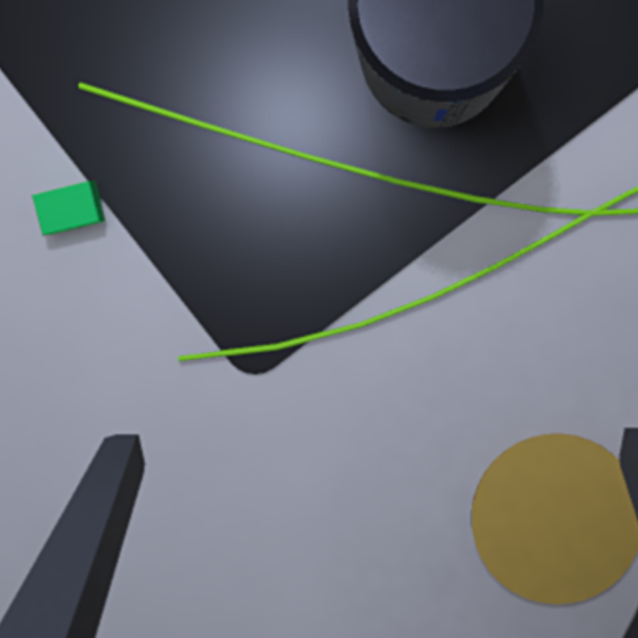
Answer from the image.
Left/right offset of the can with respect to the end effector, in mm? Format: JSON Use signs: + is right.
Answer:
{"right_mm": 25}
How long is a straight line from the fingertips to the coaster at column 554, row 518, in mm? Format: JSON
Answer:
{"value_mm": 343}
How close are the fingertips to the block, distance-wise, in mm? Format: JSON
Answer:
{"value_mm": 343}
How far forward until the jaws are level with the can, in mm? Format: JSON
Answer:
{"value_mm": 227}
Is 800 millimetres more than the distance from the fingertips to the surface at column 232, row 566? Format: JSON
Answer:
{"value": true}
